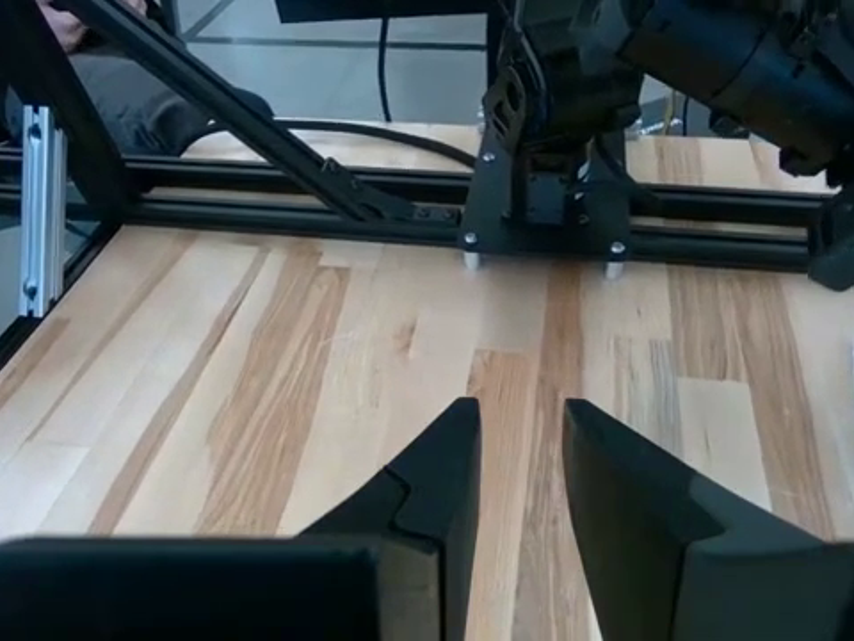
Query: I need to line up with the black frame rail @ (716, 248). How far sideways, in m?
Result: 0.173 metres right.
Query: If the gripper moves 0.79 metres in the direction it points, is it still short of the black frame rail @ (716, 248), or not? Yes or no?
Result: No.
